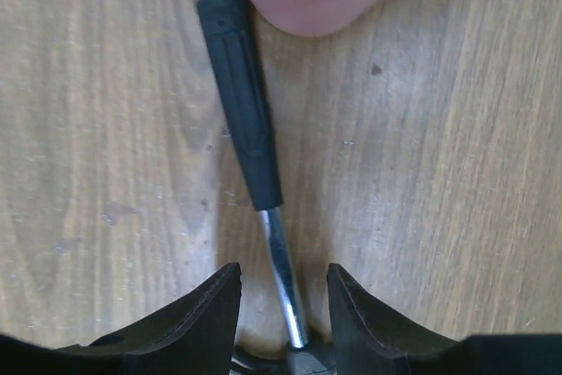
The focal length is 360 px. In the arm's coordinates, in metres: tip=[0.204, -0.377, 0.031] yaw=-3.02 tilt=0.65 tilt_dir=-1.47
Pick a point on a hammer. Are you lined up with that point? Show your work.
Hammer: pixel (306, 365)
Spot straight below the gripper: (282, 268)
Error right in the image ~ 0.011 m
Error up in the image ~ -0.045 m
Image right, in the arm's axes = (cos(yaw), sin(yaw)) = (cos(-3.02), sin(-3.02)) = (-0.993, -0.121)
Image up, in the arm's axes = (-sin(yaw), cos(yaw)) = (0.121, -0.993)
Move = error right * image right + error up * image up = 0.011 * (-0.993, -0.121) + (-0.045) * (0.121, -0.993) = (-0.016, 0.043) m
New position = tip + move = (0.204, -0.377) + (-0.016, 0.043) = (0.188, -0.334) m
Length of the move = sqrt((-0.016)**2 + 0.043**2) = 0.046 m
Lined up (within 0.02 m)? 0.046 >= 0.02, so no
